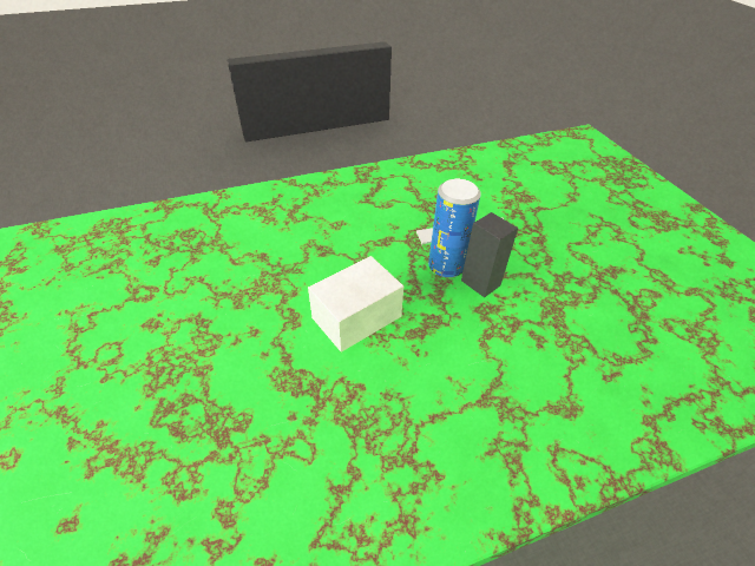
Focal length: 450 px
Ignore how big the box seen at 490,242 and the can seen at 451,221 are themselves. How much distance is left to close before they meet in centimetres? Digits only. 0.7
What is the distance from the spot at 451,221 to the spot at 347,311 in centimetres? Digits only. 17.5
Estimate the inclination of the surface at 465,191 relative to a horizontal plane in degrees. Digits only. 0
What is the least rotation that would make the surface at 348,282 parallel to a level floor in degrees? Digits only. 0
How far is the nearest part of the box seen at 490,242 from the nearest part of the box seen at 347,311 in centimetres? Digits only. 10.9
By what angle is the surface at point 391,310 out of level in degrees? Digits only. 90
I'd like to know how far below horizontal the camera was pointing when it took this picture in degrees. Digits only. 46
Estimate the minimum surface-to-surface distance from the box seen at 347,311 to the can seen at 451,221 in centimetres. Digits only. 8.6
